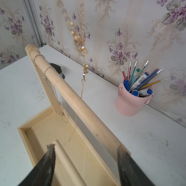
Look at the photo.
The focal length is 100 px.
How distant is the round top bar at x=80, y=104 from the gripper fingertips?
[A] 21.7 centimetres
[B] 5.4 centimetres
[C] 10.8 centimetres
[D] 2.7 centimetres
B
